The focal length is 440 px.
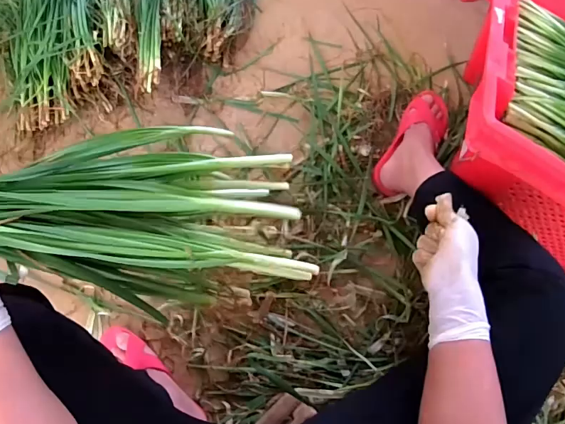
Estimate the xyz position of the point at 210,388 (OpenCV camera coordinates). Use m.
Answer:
(-0.108, 0.283, 0.658)

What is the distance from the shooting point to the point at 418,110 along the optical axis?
2.544 ft

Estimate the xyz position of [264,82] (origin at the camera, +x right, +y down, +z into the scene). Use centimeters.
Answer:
(-2.8, -26.1, 85.8)

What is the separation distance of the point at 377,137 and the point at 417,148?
4.22 inches

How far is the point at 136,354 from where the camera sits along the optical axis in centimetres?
62.9

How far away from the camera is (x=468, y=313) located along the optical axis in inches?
15.90

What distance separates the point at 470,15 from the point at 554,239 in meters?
0.657

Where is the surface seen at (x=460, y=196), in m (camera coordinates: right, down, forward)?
(0.289, -0.028, 0.664)

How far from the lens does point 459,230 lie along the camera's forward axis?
1.476 ft

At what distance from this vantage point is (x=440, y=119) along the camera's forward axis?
805mm

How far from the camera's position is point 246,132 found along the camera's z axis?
0.814 meters

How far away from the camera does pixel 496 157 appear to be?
0.545 m

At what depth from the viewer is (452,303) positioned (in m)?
0.414

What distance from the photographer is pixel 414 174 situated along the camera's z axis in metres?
0.693
